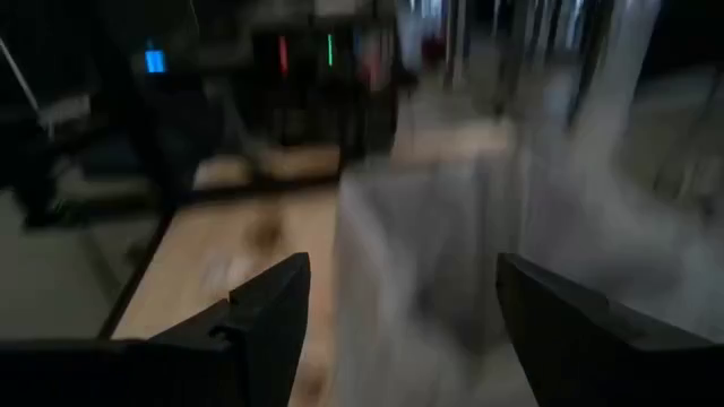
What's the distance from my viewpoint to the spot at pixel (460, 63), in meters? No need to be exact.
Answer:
3.46 meters
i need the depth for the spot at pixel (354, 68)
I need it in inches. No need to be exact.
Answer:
22 inches
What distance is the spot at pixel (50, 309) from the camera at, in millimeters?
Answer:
524 millimeters
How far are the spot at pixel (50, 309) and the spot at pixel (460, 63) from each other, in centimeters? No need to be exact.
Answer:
356 centimeters
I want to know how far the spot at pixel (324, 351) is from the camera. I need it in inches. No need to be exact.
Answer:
17 inches
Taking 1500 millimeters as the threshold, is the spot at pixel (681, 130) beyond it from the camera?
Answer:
yes
